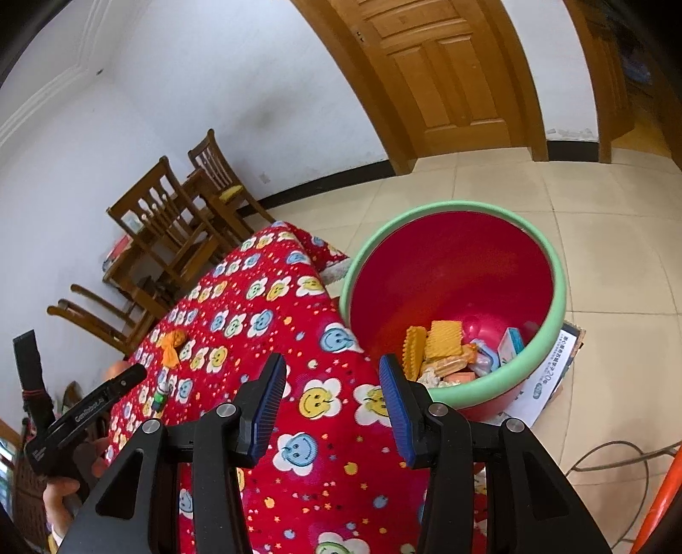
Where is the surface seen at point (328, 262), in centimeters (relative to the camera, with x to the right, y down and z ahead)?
(-1.3, -6.1, 55.5)

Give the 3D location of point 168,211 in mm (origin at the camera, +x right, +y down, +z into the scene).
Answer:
(-838, -403, 1088)

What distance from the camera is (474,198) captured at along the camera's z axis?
3.554 feet

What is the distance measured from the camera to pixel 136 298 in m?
1.06

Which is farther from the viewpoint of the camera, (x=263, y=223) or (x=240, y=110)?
(x=263, y=223)

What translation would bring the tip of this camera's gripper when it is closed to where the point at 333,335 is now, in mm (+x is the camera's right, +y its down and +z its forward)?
(-3, 1, 98)

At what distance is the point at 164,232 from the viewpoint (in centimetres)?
108.9

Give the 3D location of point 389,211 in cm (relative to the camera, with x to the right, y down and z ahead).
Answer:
(29.2, -43.5, 135.8)

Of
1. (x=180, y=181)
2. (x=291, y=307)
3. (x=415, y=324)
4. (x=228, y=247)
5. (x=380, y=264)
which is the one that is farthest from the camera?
(x=180, y=181)

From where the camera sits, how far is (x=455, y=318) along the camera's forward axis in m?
0.42

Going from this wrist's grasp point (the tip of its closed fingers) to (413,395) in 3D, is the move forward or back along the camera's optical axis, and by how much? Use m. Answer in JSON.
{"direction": "back", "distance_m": 0.044}

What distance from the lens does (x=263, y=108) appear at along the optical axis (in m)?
1.46

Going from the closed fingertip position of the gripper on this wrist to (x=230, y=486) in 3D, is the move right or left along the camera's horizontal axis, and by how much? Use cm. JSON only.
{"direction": "left", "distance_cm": 2.6}

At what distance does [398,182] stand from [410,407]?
1.63 metres

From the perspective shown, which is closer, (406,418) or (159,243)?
(406,418)

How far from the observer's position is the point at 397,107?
133.1 cm

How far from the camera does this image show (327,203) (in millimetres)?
1802

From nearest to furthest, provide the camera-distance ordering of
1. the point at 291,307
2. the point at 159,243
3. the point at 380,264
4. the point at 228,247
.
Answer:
1. the point at 291,307
2. the point at 380,264
3. the point at 159,243
4. the point at 228,247

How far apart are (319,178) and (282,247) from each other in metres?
1.66

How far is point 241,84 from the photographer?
52.24 inches

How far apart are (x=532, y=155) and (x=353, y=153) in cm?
113.8

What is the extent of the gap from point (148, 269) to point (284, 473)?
229.1cm

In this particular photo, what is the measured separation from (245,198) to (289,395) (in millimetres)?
1808

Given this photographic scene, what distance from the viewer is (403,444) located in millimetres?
74

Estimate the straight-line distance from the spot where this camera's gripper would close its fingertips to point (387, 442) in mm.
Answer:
64

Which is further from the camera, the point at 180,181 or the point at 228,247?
the point at 180,181

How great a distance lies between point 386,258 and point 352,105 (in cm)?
140.3
